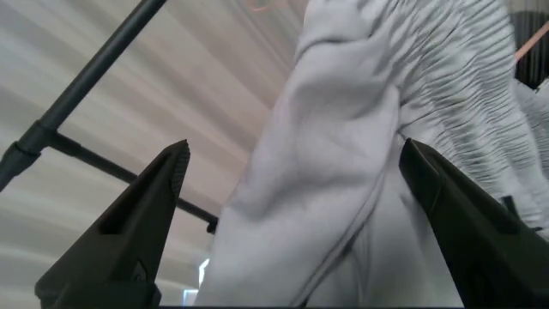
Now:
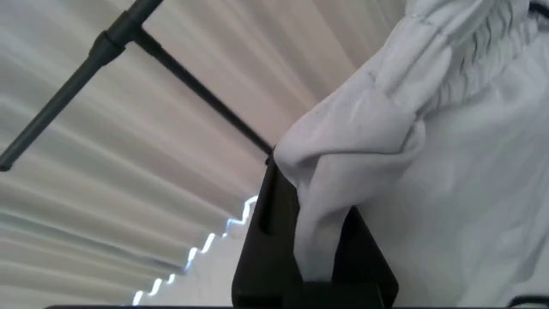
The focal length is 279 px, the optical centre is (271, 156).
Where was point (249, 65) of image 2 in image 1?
[176, 132]
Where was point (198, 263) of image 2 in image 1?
out of view
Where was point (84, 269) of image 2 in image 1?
out of view
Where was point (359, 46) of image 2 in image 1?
[276, 98]
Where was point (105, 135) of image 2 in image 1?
[21, 233]
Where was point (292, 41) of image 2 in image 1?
[214, 104]
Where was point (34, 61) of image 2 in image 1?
out of view
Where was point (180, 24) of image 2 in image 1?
[98, 105]
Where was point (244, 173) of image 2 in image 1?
[191, 237]
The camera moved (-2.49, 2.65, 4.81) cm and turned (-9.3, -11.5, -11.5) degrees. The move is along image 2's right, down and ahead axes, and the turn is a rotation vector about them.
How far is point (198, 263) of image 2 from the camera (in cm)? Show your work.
Match in image 1: out of view, so can't triangulate
Depth by eye ≈ 170.5 cm
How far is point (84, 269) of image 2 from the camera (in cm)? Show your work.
Match in image 1: out of view, so can't triangulate
Depth by eye ≈ 154.2 cm
